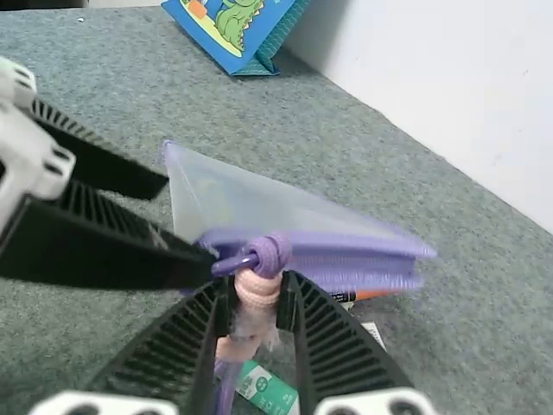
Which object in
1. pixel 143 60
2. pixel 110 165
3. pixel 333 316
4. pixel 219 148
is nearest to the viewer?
pixel 333 316

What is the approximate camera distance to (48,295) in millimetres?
250

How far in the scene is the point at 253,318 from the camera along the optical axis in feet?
0.424

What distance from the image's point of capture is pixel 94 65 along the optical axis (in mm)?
458

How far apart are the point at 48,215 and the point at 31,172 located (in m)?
0.010

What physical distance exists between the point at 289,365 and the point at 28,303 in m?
0.169

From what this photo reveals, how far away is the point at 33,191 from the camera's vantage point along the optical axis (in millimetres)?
90

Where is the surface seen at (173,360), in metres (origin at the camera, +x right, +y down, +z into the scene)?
(-0.025, 0.034, 0.086)

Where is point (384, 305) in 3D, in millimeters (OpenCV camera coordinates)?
(78, 77, 308)

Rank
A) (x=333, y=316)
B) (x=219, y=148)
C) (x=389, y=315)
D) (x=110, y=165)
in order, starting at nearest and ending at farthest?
(x=333, y=316), (x=110, y=165), (x=389, y=315), (x=219, y=148)

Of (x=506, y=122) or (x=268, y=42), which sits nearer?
(x=506, y=122)

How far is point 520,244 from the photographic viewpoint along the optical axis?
0.405m

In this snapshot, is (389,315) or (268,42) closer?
(389,315)

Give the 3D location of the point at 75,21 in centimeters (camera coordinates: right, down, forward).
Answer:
(-28.4, -25.3, 52.9)

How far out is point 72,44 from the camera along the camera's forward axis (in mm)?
480

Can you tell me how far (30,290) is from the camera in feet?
0.819

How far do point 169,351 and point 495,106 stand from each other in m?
0.457

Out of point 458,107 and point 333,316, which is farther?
point 458,107

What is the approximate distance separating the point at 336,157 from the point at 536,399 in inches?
11.05

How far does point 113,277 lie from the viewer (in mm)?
107

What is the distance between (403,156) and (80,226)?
431mm

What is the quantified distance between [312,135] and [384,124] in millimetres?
121

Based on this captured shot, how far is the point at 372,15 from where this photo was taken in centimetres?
50.1
